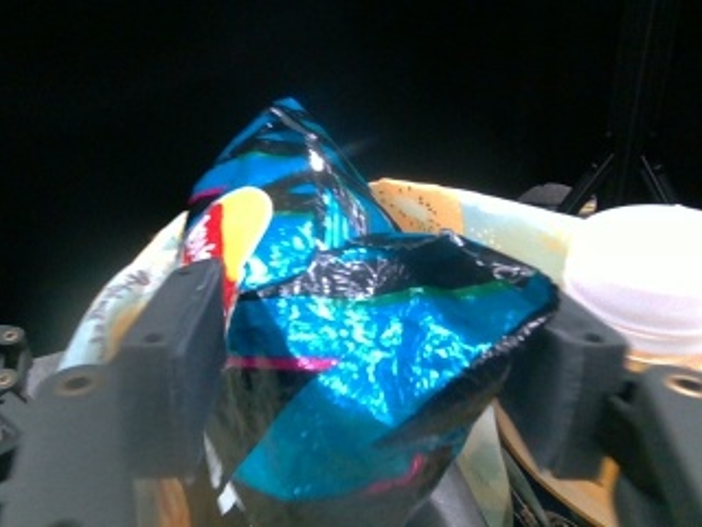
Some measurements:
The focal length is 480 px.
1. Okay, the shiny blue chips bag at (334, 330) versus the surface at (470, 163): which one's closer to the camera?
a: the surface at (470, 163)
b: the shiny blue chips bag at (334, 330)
b
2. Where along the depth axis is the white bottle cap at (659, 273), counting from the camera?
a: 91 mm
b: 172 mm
a
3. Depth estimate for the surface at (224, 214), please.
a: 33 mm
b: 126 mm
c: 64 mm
b
